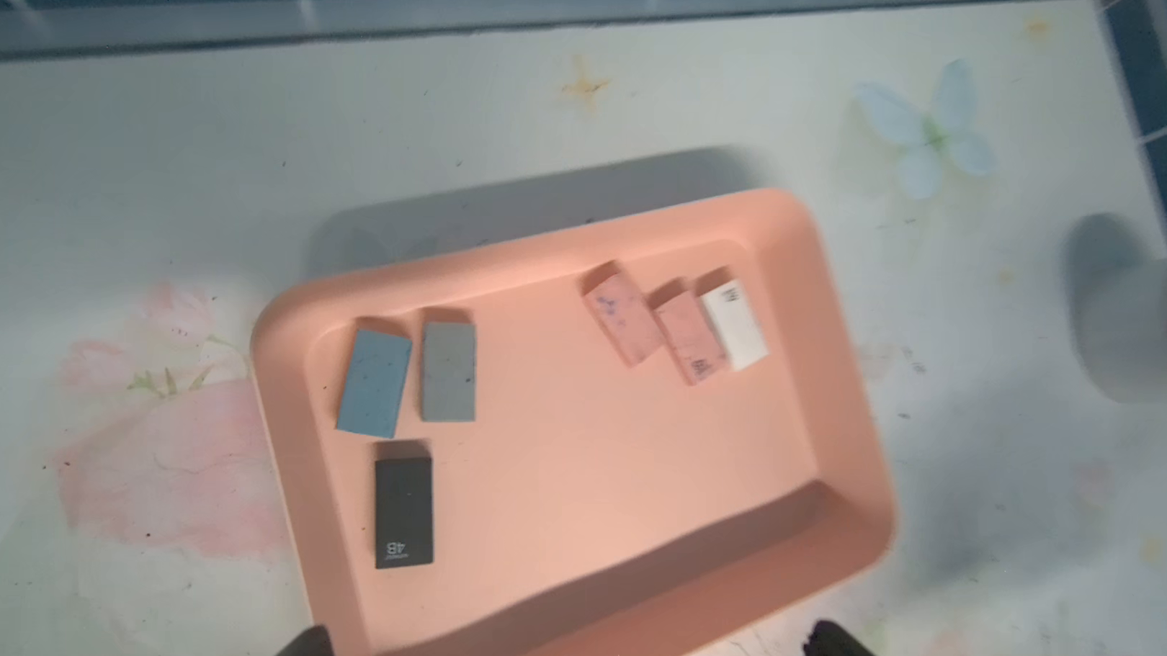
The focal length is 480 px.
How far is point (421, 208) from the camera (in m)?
0.247
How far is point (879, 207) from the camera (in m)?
0.321
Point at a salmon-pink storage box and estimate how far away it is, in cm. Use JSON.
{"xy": [650, 507], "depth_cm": 25.7}
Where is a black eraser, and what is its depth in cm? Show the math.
Position in the image: (400, 477)
Opposite edges: (375, 513), (431, 512)
Span in the image = √((431 − 375)² + (513 − 512)²) = 56 px
Actual span ≈ 2.5 cm
Depth = focal length × actual span ÷ span in the image = 480 × 2.5 ÷ 56 = 21.4 cm
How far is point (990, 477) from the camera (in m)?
0.319
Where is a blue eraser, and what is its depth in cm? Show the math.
Position in the image: (380, 356)
Opposite edges: (346, 378), (403, 390)
Span in the image = √((403 − 346)² + (390 − 378)²) = 58 px
Actual span ≈ 2.5 cm
Depth = focal length × actual span ÷ span in the image = 480 × 2.5 ÷ 58 = 20.7 cm
